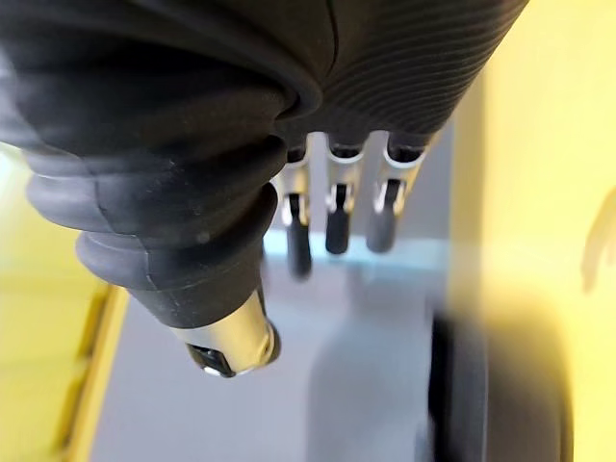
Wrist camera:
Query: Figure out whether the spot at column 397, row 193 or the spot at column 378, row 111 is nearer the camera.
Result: the spot at column 378, row 111
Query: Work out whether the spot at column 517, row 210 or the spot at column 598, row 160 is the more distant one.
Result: the spot at column 517, row 210
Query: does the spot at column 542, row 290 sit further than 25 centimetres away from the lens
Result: no
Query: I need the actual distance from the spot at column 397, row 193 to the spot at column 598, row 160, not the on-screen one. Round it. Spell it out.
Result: nine centimetres
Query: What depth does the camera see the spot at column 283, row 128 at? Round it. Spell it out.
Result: nine centimetres
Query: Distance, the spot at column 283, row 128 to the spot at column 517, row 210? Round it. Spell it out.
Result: fourteen centimetres
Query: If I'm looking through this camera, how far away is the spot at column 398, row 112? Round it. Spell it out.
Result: eight centimetres
